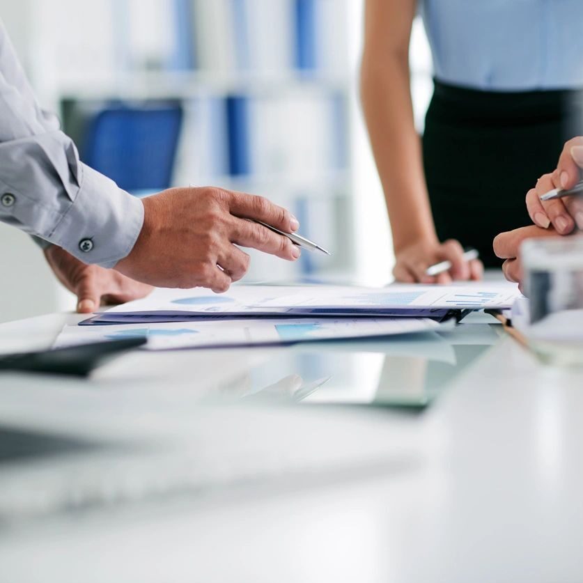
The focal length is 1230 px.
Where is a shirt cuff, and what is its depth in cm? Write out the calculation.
Position in the image: (99, 221)
Endpoints: (89, 262), (110, 180)
Apparent size = sqrt((110 - 89)^2 + (262 - 180)^2) = 85 px
Real size ≈ 7.1 cm
Depth = focal length * real size / apparent size = 1230 * 7.1 / 85 = 102.7 cm
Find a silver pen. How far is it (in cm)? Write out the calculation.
Position in the image: (290, 235)
Endpoints: (191, 185), (330, 253)
Apparent size = sqrt((330 - 191)^2 + (253 - 185)^2) = 155 px
Real size ≈ 13.2 cm
Depth = focal length * real size / apparent size = 1230 * 13.2 / 155 = 104.7 cm
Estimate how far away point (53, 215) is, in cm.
103.1
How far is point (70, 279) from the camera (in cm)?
120.0
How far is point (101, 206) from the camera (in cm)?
102.9
